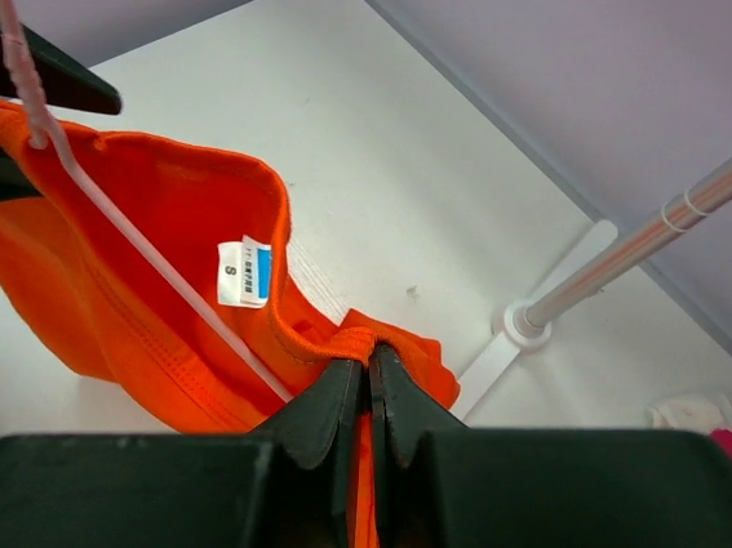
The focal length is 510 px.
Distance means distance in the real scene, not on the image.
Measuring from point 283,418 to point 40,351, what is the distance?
50.3 cm

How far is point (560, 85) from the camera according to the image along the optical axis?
61.2 cm

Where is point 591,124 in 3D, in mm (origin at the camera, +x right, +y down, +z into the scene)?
(271, -179, 608)

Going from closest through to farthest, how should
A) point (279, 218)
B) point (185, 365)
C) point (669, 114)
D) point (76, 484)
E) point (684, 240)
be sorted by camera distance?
point (76, 484) → point (279, 218) → point (185, 365) → point (669, 114) → point (684, 240)

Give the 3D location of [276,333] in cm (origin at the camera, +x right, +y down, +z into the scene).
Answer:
(-2.6, 1.8, 15.0)

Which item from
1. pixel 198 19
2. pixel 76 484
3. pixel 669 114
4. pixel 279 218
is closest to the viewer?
pixel 76 484

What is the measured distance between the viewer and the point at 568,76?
598mm

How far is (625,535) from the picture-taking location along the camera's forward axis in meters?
0.029

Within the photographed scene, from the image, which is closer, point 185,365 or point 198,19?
point 185,365

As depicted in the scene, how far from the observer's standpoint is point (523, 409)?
0.530m

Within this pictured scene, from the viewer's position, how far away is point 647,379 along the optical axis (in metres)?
0.564

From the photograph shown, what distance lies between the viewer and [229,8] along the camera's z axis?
749mm

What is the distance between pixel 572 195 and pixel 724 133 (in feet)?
0.621

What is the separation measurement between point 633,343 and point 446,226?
10.00 inches

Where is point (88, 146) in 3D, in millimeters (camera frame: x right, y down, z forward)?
(-89, -41, 162)

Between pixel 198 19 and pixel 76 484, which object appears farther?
pixel 198 19

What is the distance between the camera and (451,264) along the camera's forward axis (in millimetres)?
592

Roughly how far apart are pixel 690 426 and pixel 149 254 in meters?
0.557

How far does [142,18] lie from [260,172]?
64.2cm

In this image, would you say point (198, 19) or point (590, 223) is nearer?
point (590, 223)

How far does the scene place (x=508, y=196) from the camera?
64.5 centimetres

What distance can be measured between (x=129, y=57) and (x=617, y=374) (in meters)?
0.712

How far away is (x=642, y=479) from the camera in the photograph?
1.24 inches
